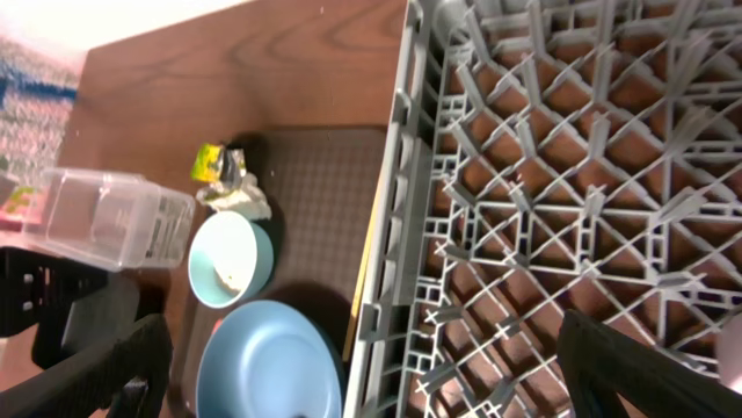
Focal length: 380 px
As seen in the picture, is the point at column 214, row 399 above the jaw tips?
no
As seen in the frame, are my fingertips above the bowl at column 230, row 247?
no
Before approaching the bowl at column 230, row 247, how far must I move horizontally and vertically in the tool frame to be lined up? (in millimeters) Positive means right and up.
-187, -188
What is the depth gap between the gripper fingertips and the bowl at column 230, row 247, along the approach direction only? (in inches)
14.3
